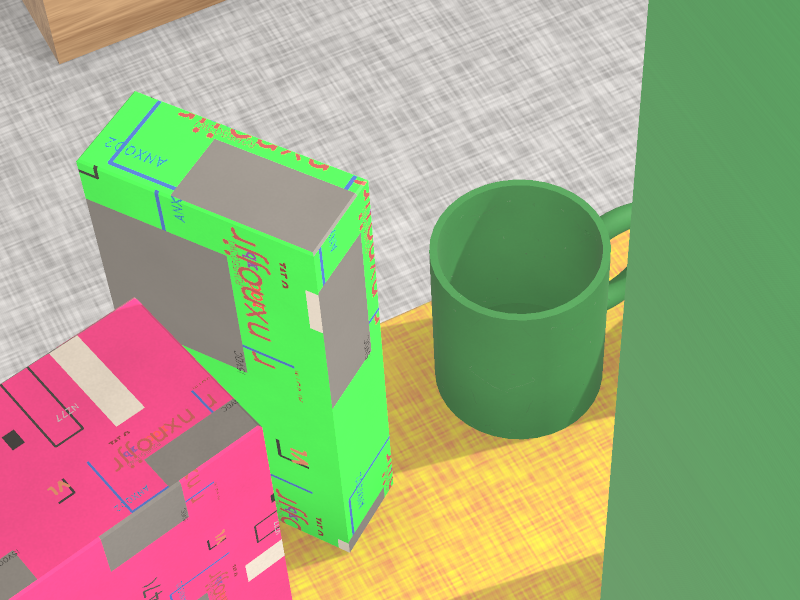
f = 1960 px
Query: quick q: the mug near (522, 273) under 40 cm from the cam? Answer in JSON.
Result: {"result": false}
Query: Report the depth value at the spot at pixel (240, 18). Answer in cm. Answer in JSON.
Result: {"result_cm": 215.3}
Query: Estimate the distance between the camera and the box near (256, 294). Answer in cm. Answer in JSON.
Result: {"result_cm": 64.3}
Query: Estimate the depth separation of the spot at pixel (469, 480) relative to the spot at pixel (187, 357). Answer in cm. Answer in JSON.
Result: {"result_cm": 23.4}
Query: If I'm looking through this camera, how far away is the spot at pixel (451, 153) in cm? Answer in JSON.
Result: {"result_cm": 201.9}
